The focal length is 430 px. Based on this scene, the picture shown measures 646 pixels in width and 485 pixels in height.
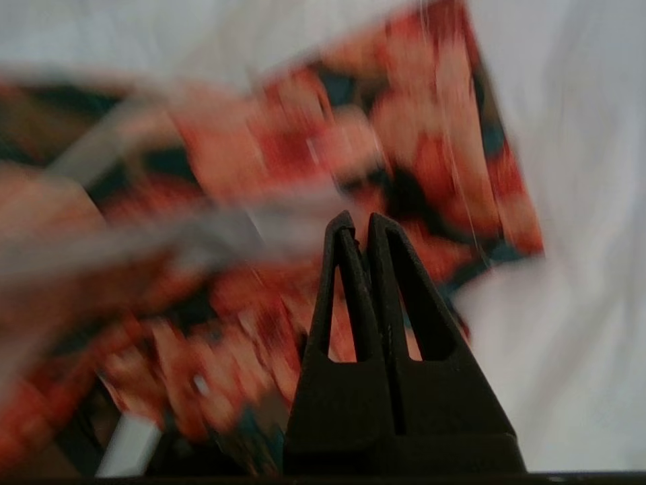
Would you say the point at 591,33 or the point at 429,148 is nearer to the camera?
the point at 591,33

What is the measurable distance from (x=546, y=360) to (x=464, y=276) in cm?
5.9

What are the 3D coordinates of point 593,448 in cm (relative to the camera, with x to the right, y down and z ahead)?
(13.8, 10.5, 21.7)

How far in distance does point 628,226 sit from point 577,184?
28 mm

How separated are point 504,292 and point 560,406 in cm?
6.6

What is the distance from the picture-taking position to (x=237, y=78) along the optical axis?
0.984ft

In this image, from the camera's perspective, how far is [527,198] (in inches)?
8.18

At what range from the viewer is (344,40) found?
249 millimetres

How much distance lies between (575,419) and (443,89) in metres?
0.18

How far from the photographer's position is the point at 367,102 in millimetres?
249

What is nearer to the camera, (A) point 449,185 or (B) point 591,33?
(B) point 591,33

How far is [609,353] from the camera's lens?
20.2 cm

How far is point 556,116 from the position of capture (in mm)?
194

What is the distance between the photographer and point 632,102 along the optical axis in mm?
177

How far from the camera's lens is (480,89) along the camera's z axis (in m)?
0.21

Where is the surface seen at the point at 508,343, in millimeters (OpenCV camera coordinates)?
(99, 54, 230)

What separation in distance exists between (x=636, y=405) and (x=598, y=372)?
0.070 feet

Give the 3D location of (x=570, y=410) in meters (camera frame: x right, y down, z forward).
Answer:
(0.128, 0.087, 0.220)

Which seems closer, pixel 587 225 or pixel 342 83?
pixel 587 225

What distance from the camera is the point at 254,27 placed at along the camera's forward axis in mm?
289

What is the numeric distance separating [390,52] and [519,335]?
16.5 cm
